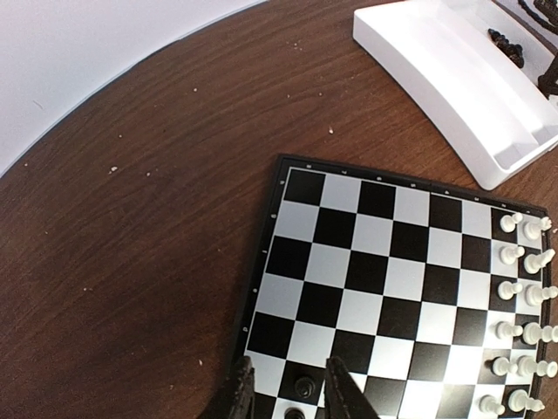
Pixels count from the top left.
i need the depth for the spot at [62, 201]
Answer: ~11.8 inches
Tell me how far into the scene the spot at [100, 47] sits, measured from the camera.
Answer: ~13.2 inches
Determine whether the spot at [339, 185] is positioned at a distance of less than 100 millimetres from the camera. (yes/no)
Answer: no
